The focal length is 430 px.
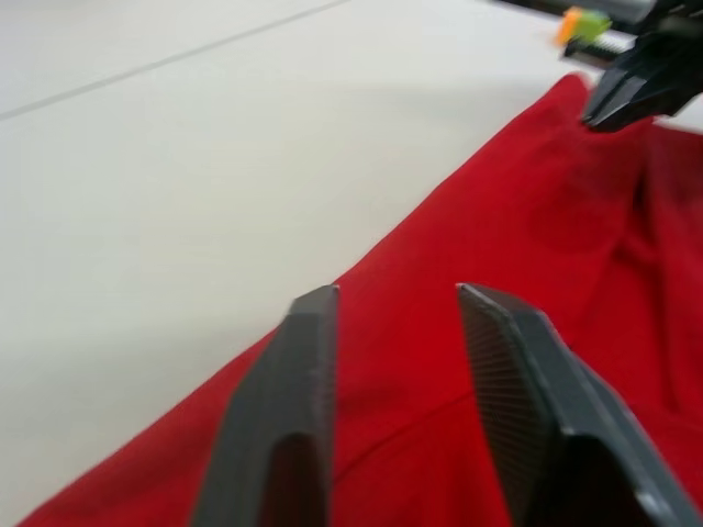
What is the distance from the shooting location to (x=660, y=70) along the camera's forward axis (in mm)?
208

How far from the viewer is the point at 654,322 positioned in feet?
0.547

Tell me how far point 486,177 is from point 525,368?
0.179 metres

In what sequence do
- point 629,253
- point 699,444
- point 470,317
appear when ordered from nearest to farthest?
point 470,317, point 699,444, point 629,253

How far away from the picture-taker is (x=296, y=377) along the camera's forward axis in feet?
0.208

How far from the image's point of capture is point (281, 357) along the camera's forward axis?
6.7 centimetres

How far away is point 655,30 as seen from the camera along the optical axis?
22.2cm

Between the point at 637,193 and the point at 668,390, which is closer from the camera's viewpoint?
the point at 668,390

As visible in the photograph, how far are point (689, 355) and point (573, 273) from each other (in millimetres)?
48

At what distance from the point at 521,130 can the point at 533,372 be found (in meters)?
0.237

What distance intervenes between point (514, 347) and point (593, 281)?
0.130m

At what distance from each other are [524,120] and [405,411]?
8.91 inches

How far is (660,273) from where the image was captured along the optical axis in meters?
0.185

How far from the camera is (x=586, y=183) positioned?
0.220 meters

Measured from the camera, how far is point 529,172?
0.228m

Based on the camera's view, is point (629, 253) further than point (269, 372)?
Yes

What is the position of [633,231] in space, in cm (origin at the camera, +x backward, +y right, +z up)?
(-20.4, 13.4, 1.5)

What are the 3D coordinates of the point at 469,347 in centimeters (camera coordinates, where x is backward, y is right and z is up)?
(-9.2, 2.5, -1.8)

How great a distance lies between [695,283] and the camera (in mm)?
184

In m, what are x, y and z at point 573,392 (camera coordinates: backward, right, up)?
(-0.061, 0.032, -0.019)

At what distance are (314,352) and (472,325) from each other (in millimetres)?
38

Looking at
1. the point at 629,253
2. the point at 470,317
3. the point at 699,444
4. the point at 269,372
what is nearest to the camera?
the point at 269,372

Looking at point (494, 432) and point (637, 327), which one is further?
point (637, 327)
